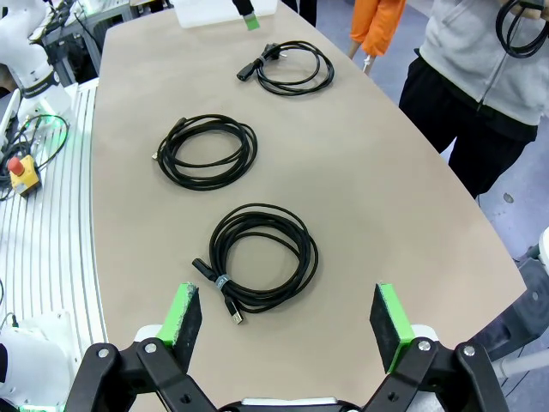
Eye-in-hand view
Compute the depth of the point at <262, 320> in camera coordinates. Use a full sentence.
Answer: Looking through the camera, the point at <262, 320> is about 14.2 inches away.
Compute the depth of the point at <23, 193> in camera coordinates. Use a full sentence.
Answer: Looking through the camera, the point at <23, 193> is about 24.8 inches away.
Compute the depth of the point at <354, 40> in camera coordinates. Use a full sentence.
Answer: Looking through the camera, the point at <354, 40> is about 70.6 inches away.
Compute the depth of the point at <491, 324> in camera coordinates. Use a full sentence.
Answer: Looking through the camera, the point at <491, 324> is about 43.5 inches away.
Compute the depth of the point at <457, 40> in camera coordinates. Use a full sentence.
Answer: Looking through the camera, the point at <457, 40> is about 20.9 inches away.
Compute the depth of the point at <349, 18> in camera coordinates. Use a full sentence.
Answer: Looking through the camera, the point at <349, 18> is about 108.1 inches away.
